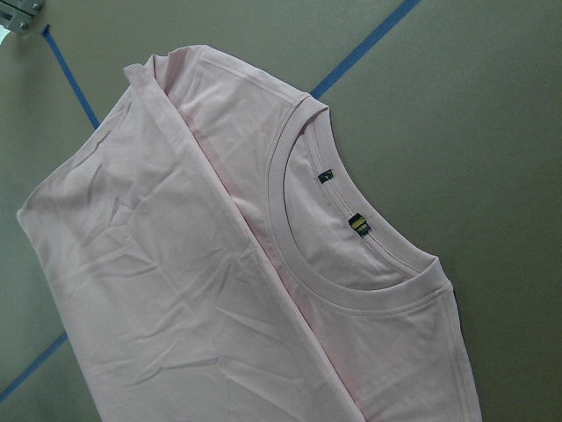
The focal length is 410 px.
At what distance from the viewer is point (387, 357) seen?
1.040 ft

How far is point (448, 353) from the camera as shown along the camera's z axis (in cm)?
29.7

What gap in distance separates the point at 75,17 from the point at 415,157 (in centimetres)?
45.7

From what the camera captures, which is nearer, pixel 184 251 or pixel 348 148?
pixel 348 148

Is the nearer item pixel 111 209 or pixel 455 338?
pixel 455 338

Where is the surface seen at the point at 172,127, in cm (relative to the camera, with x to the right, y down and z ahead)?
(-11.5, -8.6, 42.7)

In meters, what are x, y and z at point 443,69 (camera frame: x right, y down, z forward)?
(0.123, -0.107, 0.309)

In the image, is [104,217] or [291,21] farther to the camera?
[104,217]

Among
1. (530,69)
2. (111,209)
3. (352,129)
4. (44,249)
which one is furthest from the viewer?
(44,249)

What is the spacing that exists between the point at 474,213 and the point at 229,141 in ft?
0.740

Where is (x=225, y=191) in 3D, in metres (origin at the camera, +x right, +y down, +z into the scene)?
(-0.055, -0.018, 0.393)

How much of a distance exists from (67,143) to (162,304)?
0.799ft

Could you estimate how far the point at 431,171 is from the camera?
0.309 metres

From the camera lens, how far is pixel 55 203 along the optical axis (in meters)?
0.506

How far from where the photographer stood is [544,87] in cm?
27.9

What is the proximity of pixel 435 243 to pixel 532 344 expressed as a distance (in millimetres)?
91

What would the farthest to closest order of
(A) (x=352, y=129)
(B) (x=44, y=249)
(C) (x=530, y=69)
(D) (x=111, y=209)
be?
(B) (x=44, y=249) > (D) (x=111, y=209) > (A) (x=352, y=129) > (C) (x=530, y=69)

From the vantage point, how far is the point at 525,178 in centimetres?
28.2

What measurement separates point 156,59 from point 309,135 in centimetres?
20.8

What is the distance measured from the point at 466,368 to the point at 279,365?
152 mm

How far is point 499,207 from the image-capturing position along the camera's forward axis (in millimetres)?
288

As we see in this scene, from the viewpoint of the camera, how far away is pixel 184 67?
0.423 m

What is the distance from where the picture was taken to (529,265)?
0.912ft
